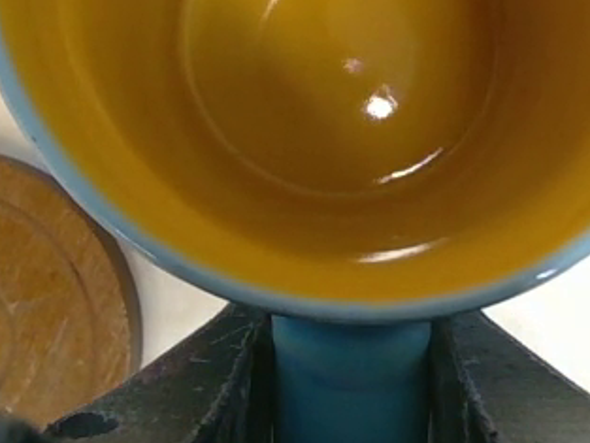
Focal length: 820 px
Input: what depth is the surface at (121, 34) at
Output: around 4.6 in
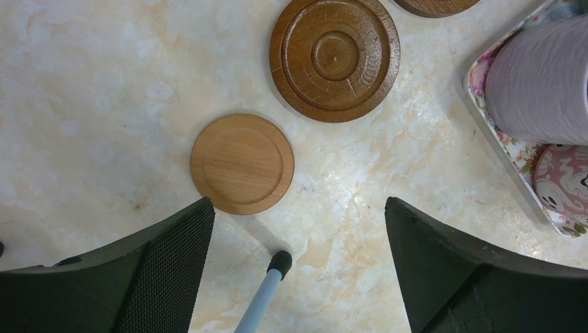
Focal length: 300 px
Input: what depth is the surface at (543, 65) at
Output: around 8.4 in
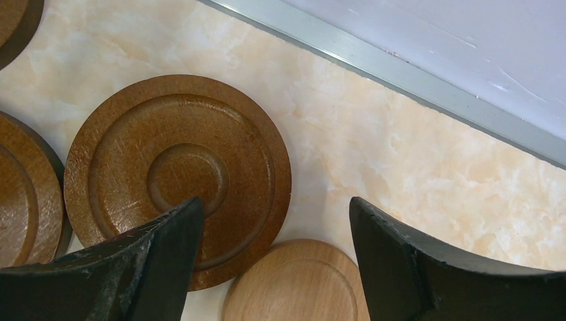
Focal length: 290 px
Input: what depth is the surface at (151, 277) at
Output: around 3.5 in
